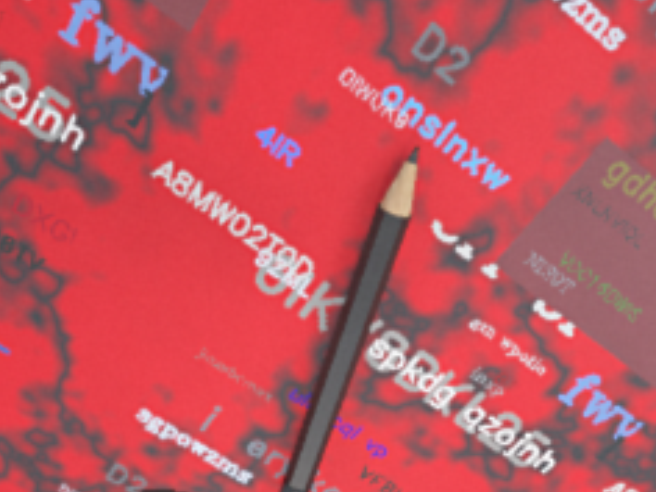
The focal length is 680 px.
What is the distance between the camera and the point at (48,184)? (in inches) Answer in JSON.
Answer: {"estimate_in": 8.3}
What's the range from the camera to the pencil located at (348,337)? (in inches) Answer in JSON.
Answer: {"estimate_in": 8.0}
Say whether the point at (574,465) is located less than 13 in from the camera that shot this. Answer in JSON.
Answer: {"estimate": true}
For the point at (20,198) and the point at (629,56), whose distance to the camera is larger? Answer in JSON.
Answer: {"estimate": "point at (20,198)"}
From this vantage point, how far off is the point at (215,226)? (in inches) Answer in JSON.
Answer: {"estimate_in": 8.2}
